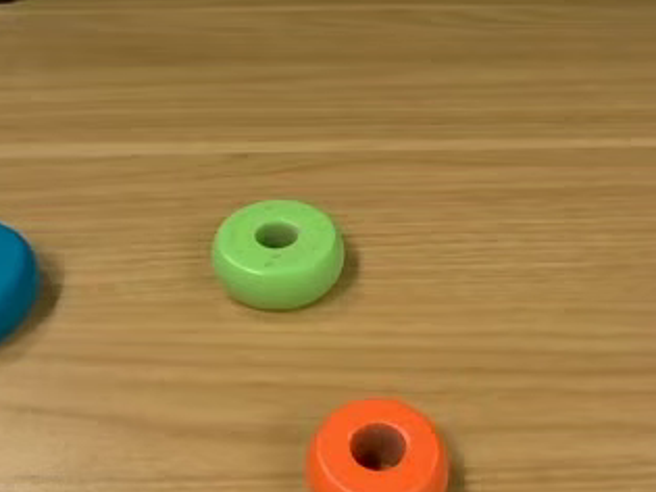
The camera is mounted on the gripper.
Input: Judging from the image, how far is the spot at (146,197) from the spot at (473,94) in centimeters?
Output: 19.3
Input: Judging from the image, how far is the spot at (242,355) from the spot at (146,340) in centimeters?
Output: 3.8
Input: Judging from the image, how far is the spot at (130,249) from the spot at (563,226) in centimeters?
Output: 19.2
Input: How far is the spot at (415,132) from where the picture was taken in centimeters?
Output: 42.4
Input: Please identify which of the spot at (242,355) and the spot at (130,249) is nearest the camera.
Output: spot at (242,355)
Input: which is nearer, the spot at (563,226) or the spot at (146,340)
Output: spot at (146,340)
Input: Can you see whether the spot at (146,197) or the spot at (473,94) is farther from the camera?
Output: spot at (473,94)
